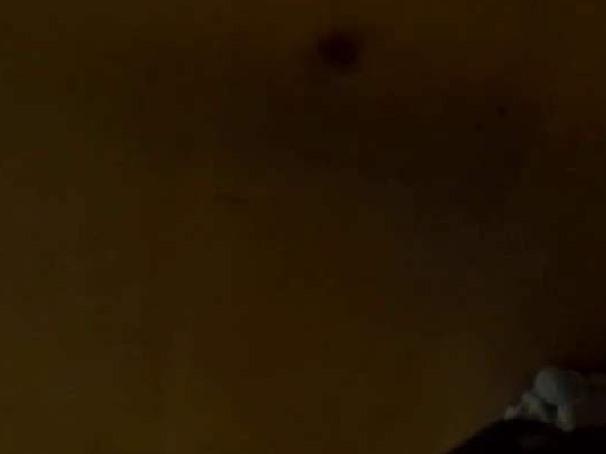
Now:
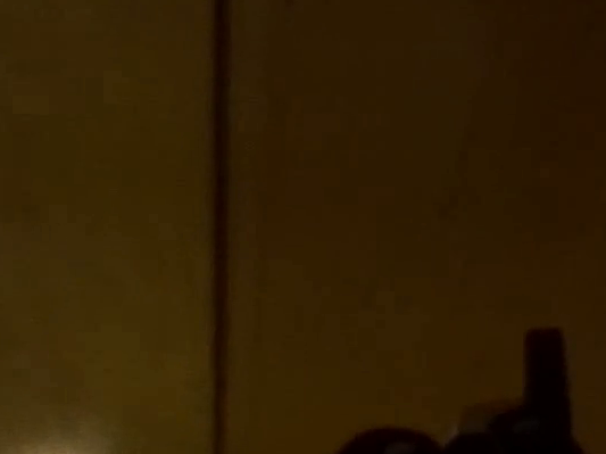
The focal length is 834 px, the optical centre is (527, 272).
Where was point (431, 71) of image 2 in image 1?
[46, 157]
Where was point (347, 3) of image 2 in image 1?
out of view
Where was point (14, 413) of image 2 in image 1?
out of view
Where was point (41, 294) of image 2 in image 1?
out of view
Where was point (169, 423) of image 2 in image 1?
out of view
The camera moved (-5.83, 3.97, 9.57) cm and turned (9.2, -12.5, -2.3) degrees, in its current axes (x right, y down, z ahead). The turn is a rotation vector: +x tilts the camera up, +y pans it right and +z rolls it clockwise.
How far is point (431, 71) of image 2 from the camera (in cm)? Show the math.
Same point in image 1: (46, 157)
Lens distortion: small
Without the rotation = (46, 157) rotated by (-9.2, 12.5, 2.3) degrees = (270, 283)
Shift in y = 283 - 71 = 212 px
Pixels from centre = 283 - 272 = 11 px
Depth = (focal length * move down - pixels from centre * move ahead) / shift = (834 * 3.97 - 11 * 9.57) / 212 = (3310.98 - 105.27) / 212 = 3205.71 / 212 = 15.1 cm
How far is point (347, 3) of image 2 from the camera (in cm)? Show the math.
Same point in image 1: out of view, so can't triangulate
Estimated depth ~ 14.6 cm
